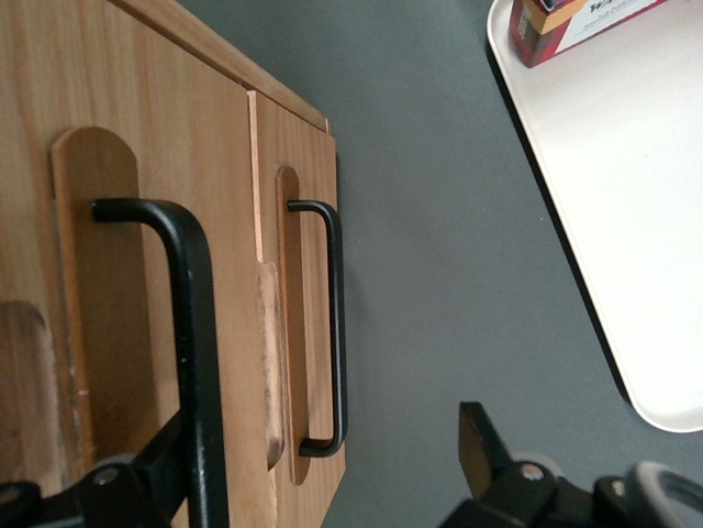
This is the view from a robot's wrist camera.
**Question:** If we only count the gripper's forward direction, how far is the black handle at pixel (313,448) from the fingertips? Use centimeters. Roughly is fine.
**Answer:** Measured along the approach axis, the fingertips are short of the black handle at pixel (313,448) by 11 centimeters.

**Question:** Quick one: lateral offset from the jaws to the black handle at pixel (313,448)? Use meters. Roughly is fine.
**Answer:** Lining my fingers up with the black handle at pixel (313,448) takes a sideways move of 0.02 meters to the left.

